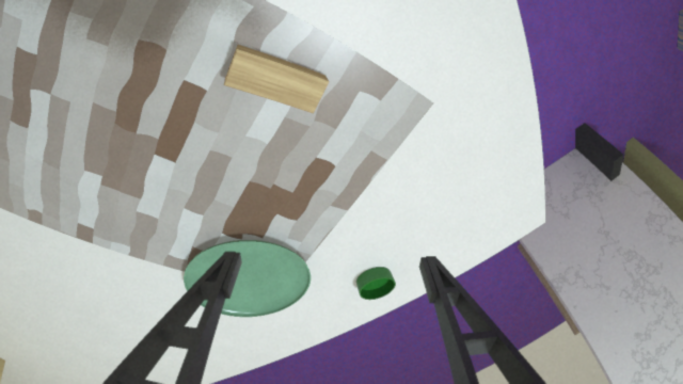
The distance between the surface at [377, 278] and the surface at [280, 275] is 12.9 cm.
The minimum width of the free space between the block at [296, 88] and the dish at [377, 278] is 25.8 cm.
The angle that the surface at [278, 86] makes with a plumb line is 90°.
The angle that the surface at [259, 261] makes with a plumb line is 90°.
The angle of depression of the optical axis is 48°.
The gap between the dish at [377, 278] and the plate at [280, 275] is 7.1 cm.
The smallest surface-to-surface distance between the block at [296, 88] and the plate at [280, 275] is 16.2 cm.
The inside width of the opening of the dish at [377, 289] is 5.0 cm.
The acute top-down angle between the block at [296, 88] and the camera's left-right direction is 27°.
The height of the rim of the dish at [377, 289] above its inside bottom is 1.7 cm.
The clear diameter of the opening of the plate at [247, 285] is 16.0 cm.
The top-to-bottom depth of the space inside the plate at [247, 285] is 0.9 cm.
